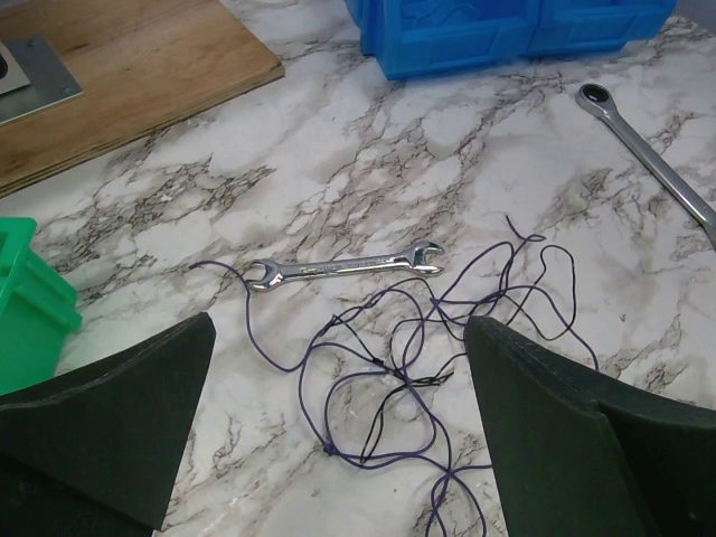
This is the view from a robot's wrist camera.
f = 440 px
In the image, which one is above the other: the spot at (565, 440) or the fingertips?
the fingertips
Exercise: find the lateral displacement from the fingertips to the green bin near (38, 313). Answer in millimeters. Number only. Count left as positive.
182
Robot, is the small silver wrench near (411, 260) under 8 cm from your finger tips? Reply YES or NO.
NO
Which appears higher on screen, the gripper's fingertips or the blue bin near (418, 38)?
the blue bin near (418, 38)
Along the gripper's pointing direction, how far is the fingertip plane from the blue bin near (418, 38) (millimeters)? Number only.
328
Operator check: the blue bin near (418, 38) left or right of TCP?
right
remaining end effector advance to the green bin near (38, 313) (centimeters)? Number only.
6.3
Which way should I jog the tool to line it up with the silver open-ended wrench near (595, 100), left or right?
right
